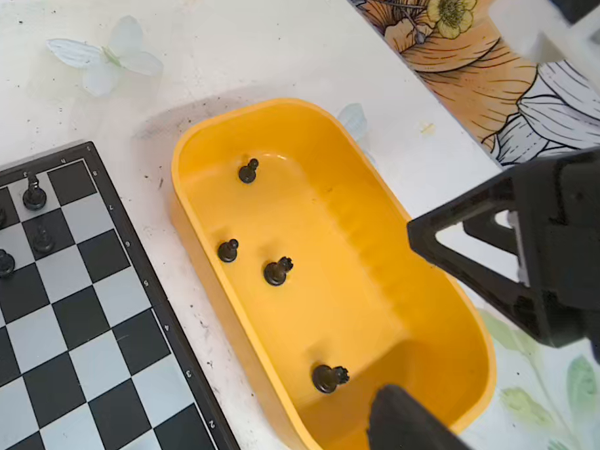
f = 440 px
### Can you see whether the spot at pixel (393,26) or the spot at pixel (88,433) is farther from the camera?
spot at pixel (393,26)

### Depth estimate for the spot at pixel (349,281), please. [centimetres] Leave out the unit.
41.6

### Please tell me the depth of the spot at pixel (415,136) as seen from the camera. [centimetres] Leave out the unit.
53.7

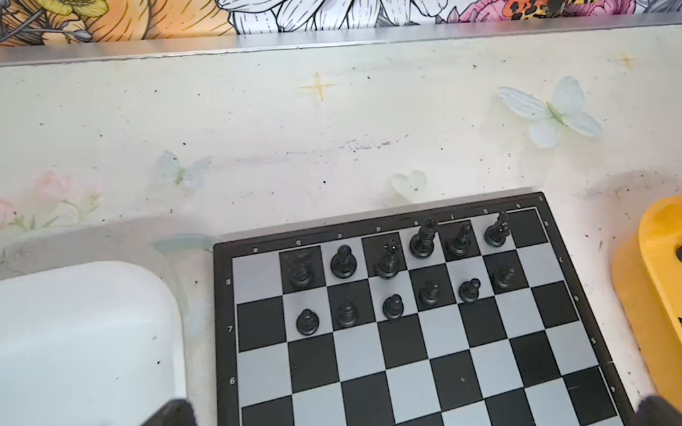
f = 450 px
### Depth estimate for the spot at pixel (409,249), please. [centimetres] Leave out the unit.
36.2

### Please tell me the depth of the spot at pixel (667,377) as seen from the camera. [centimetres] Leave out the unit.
30.5

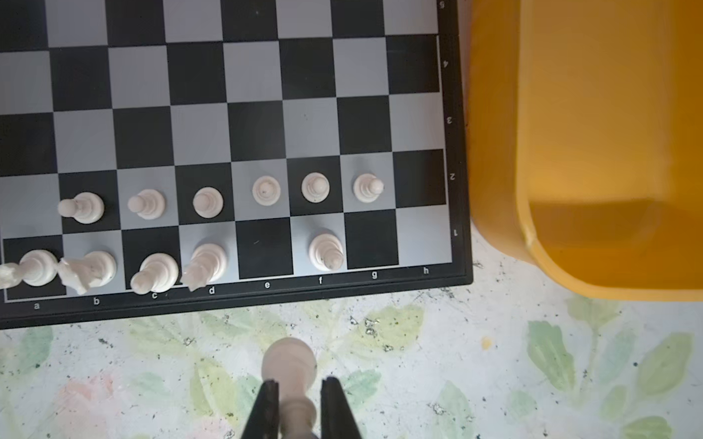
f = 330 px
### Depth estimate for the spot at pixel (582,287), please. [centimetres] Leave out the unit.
17.6

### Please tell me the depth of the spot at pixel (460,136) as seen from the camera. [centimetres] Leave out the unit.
21.5

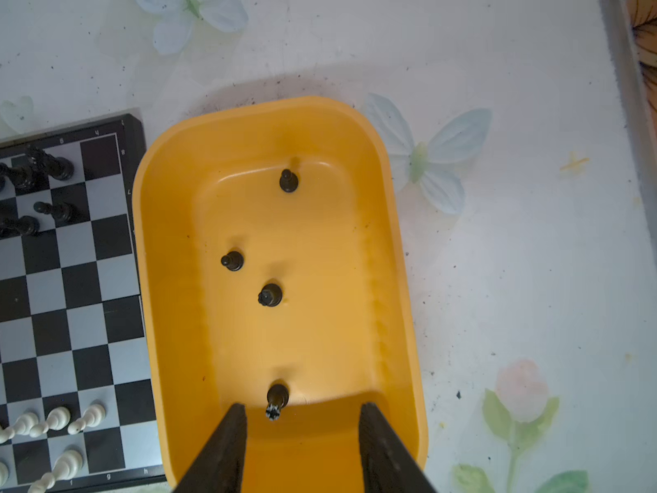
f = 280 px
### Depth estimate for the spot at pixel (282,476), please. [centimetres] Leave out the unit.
18.7

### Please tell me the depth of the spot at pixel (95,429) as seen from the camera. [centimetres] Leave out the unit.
20.1

